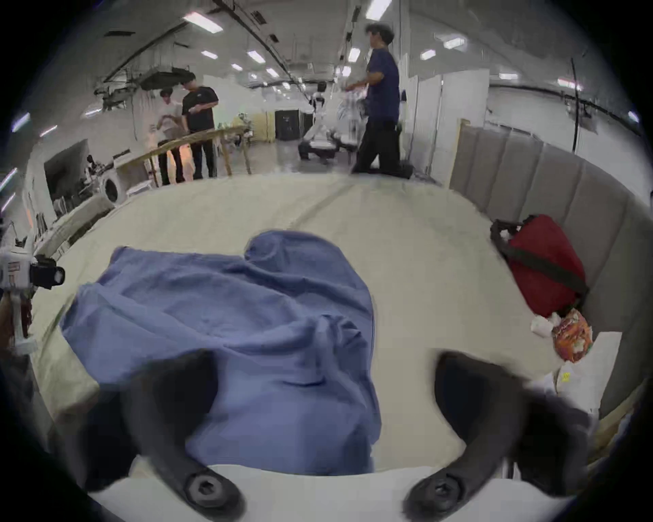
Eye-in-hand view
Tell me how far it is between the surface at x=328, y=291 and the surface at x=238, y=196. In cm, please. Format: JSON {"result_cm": 53.5}
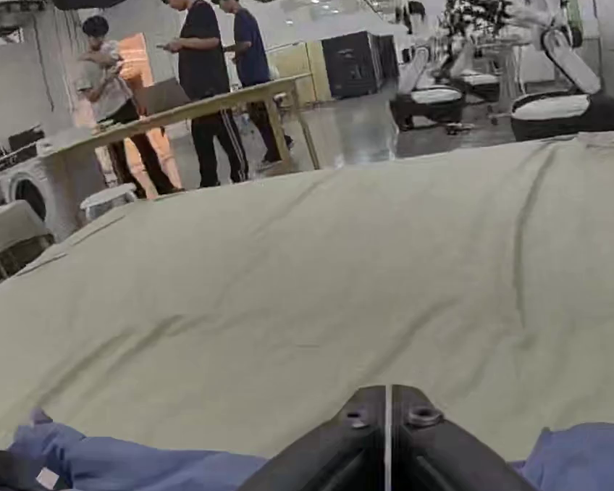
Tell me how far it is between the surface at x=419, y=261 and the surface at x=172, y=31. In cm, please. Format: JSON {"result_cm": 735.4}
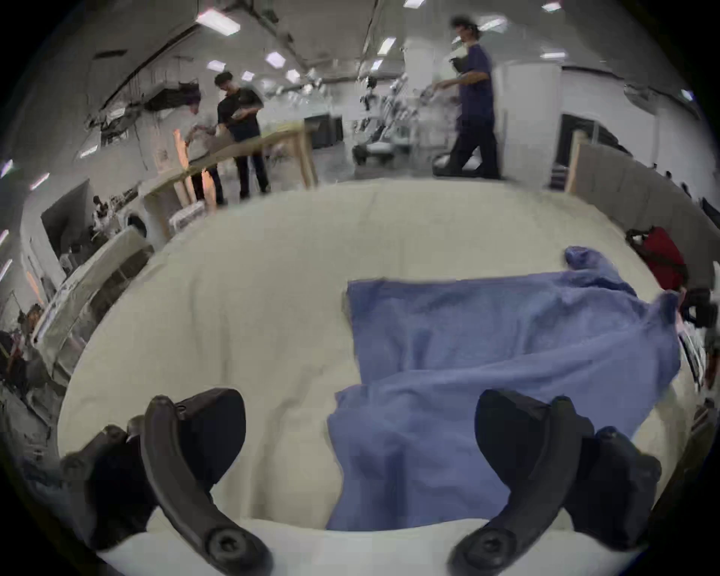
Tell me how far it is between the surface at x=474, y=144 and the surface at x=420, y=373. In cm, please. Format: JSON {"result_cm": 255.6}
